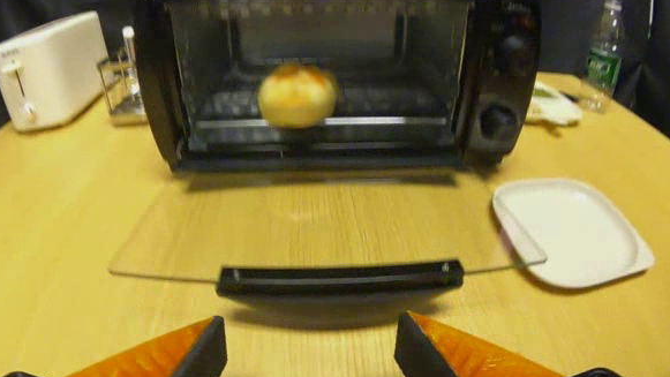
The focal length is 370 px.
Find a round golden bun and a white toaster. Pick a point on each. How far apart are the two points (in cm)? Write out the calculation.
Round golden bun: pixel (298, 91), depth ≈ 27.8 cm
White toaster: pixel (46, 59), depth ≈ 35.8 cm
Offset in the image plane ≈ 34.3 cm
Depth offset = 35.8 - 27.8 = 8.0 cm
Distance = √(offset in the image plane² + depth offset²) = √(34.3² + 8.0²) = 35.2 cm
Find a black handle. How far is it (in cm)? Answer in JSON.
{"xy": [399, 276], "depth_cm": 16.9}
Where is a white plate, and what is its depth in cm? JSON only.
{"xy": [569, 218], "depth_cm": 25.7}
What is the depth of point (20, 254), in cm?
22.7
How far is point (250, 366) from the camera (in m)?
0.170
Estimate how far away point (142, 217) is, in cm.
27.7
